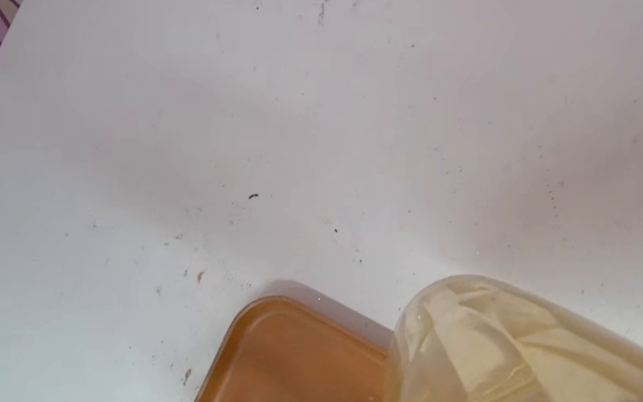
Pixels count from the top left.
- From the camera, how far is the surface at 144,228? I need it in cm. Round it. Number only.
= 41
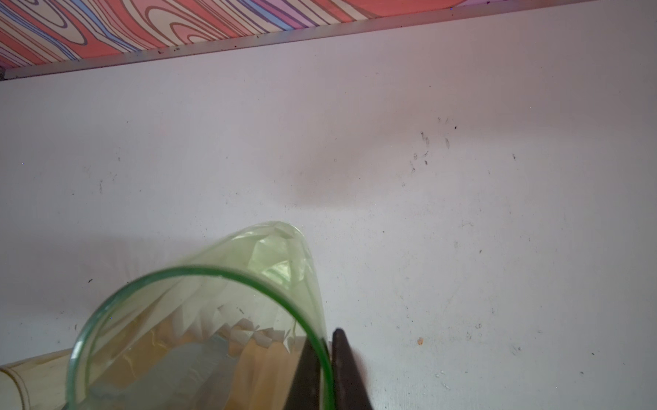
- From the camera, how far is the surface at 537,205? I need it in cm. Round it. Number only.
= 28
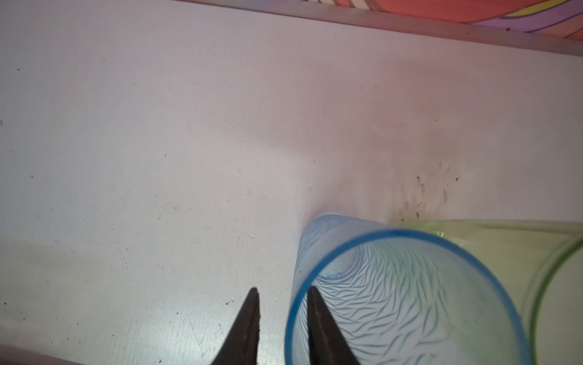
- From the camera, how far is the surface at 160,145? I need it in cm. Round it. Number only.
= 23
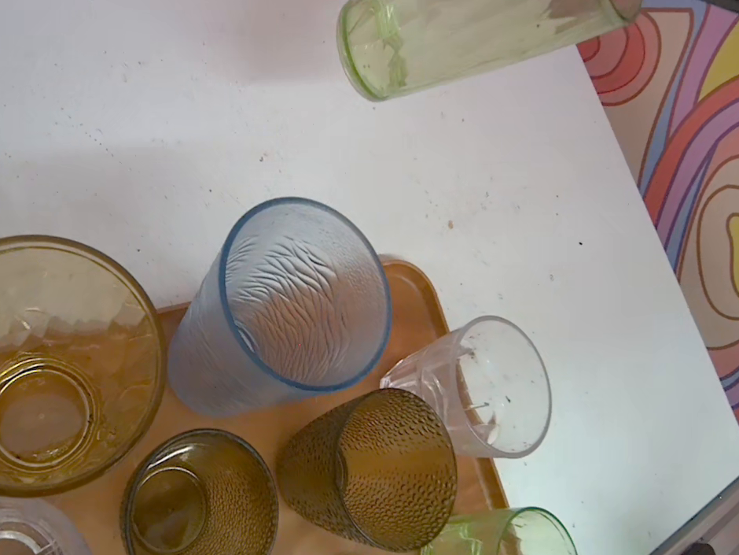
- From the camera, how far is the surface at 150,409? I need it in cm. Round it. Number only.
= 17
